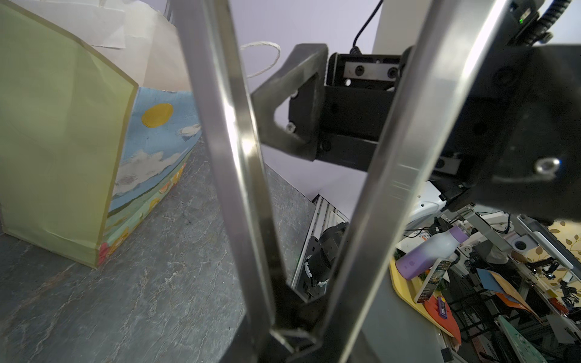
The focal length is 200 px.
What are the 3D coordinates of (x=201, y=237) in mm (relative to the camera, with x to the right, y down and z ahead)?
(-181, 106, 397)

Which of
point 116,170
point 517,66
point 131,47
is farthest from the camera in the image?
point 131,47

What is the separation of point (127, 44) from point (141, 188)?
7.85 inches

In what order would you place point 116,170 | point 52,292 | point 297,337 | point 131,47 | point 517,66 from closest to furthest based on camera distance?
1. point 297,337
2. point 517,66
3. point 116,170
4. point 52,292
5. point 131,47

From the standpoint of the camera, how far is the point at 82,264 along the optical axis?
276 mm

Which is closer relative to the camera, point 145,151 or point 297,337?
point 297,337

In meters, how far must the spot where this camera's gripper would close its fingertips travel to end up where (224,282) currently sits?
0.33

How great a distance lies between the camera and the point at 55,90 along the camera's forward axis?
0.548 feet

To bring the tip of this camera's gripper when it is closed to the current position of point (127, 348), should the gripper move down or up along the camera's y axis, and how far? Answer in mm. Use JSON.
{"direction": "down", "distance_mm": 143}

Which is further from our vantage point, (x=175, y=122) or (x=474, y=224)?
(x=474, y=224)

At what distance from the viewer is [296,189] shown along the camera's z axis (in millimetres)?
719

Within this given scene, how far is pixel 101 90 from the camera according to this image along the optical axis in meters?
0.17

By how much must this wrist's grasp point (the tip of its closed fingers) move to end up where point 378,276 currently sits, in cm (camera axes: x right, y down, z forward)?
(2.2, -2.7, -4.2)

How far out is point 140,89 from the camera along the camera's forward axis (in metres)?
0.16

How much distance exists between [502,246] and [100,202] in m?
0.95

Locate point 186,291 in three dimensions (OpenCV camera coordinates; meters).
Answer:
(-0.171, 0.167, 0.325)

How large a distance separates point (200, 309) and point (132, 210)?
174 mm

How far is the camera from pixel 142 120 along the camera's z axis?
18.3 cm

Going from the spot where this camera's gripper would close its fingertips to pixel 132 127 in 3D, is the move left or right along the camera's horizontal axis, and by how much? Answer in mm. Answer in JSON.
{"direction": "left", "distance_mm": 141}

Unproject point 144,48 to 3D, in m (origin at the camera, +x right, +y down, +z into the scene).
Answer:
(-0.229, -0.186, 0.311)

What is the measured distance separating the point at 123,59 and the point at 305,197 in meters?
0.56

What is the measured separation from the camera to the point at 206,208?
1.470 feet

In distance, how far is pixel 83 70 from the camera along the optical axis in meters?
0.16

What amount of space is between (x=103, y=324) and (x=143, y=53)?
0.35 meters

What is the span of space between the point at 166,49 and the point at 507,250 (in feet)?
3.23

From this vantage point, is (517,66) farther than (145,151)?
No

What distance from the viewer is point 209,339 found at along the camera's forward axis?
301 mm
